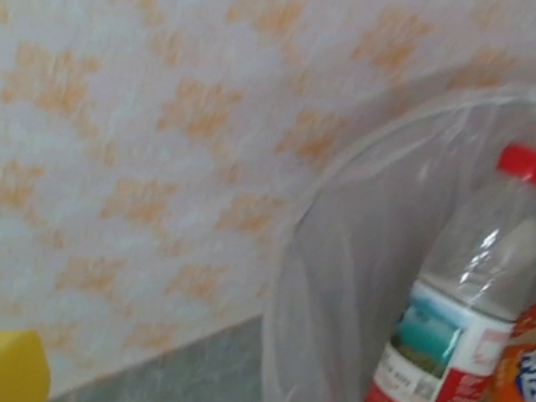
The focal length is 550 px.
Looking through the wrist camera, on which side of the gripper would you find the orange-label bottle seen at (529, 387): left or right?
[A] right
[B] left
[A] right
With columns numbered from the right edge, is the column shift that would bring the orange-label bottle seen at (529, 387) to the centre negative or positive?
[A] positive
[B] negative
[A] positive
